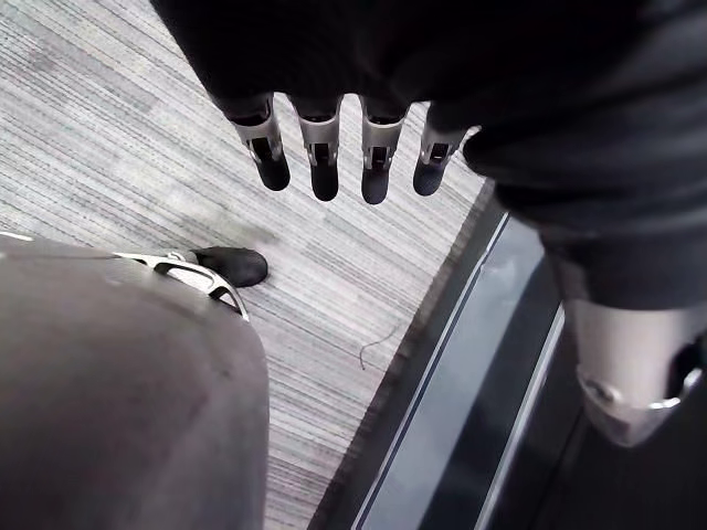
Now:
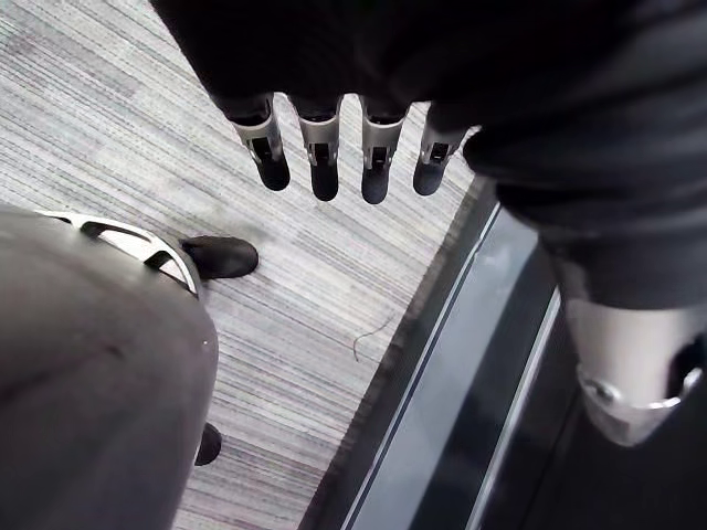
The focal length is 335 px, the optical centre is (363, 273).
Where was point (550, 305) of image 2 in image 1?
[556, 318]
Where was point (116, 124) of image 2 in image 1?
[134, 138]
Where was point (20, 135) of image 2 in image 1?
[41, 148]
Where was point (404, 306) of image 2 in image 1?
[411, 316]
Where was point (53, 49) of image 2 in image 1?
[74, 65]
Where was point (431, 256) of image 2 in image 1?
[437, 267]
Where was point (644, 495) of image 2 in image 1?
[649, 509]
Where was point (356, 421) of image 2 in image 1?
[362, 429]
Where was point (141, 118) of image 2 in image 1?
[158, 133]
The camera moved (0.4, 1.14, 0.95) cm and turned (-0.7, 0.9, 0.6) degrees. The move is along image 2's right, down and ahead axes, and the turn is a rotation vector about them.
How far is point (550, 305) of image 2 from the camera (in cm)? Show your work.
In image 1: (556, 318)
Lens distortion: small
With the camera's turn undone = (556, 318) rotated by (0.7, -0.9, -0.6) degrees = (549, 311)
Shift in y = 311 - 305 = 6 px, too small to triangulate
Estimated depth ≈ 61.7 cm
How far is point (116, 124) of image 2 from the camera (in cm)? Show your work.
In image 1: (134, 138)
Lens distortion: small
With the camera's turn undone = (134, 138) rotated by (0.7, -0.9, -0.6) degrees = (124, 134)
Shift in y = 134 - 124 = 10 px
Pixels from centre = 134 - 273 = -139 px
Depth = (focal length · move down - pixels from centre · move ahead) / shift = (335 · 1.14 - (-139) · 0.95) / 10 = (381.9 - (-132.05)) / 10 = 513.95 / 10 = 51.4 cm
